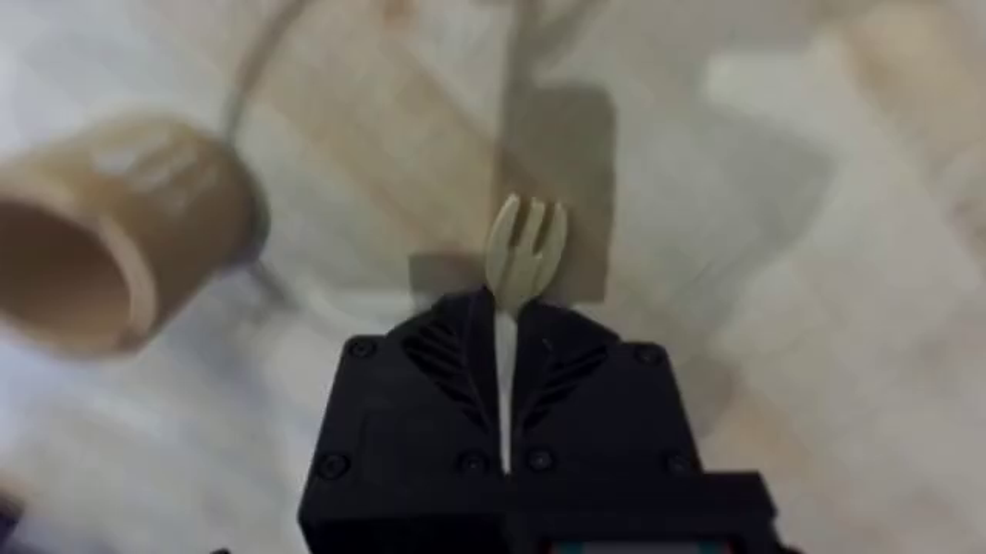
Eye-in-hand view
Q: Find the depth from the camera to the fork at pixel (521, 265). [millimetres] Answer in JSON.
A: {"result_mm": 203}
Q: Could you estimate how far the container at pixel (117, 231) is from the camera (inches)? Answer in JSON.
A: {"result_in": 5.3}
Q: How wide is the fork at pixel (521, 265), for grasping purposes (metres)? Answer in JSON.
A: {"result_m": 0.026}
